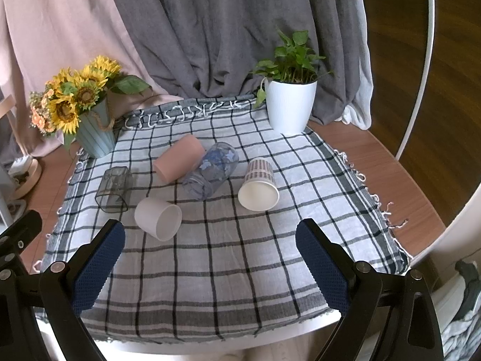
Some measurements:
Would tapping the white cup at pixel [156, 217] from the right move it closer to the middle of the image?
No.
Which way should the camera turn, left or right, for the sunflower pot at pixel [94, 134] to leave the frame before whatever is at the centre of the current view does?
Right.
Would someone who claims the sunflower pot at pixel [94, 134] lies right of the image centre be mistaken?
Yes.
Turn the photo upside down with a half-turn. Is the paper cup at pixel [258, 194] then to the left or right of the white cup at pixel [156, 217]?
Left.
